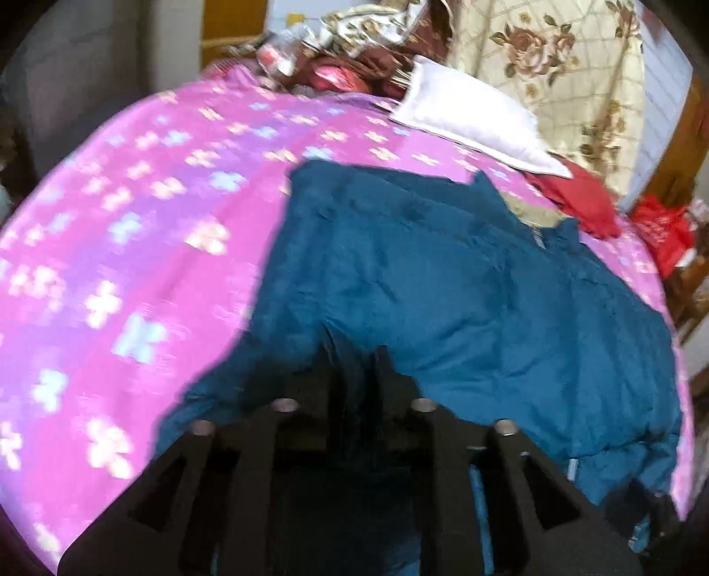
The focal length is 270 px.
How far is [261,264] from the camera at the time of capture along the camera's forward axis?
20.3 cm

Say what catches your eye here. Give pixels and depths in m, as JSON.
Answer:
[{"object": "bed", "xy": [133, 266], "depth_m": 0.176}]

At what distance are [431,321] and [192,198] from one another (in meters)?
0.253

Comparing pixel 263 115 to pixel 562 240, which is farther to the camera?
pixel 263 115

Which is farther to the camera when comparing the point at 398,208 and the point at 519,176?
the point at 519,176

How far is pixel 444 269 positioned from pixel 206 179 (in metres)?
0.267

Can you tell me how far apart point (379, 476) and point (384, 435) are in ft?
0.193

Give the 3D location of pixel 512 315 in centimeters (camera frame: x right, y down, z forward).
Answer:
(10.0, 1.5, 14.8)

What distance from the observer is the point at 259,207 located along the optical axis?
0.796 ft

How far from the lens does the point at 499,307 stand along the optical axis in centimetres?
14.9

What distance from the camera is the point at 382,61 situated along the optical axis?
53.6 cm

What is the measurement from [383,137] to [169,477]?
1.586ft

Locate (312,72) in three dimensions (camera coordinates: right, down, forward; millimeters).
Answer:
(-101, -570, 540)

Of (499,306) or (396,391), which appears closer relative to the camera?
(396,391)

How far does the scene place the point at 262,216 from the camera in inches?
9.28

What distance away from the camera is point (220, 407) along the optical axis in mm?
113

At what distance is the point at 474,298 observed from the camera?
0.146 m

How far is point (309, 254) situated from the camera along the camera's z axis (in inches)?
6.09
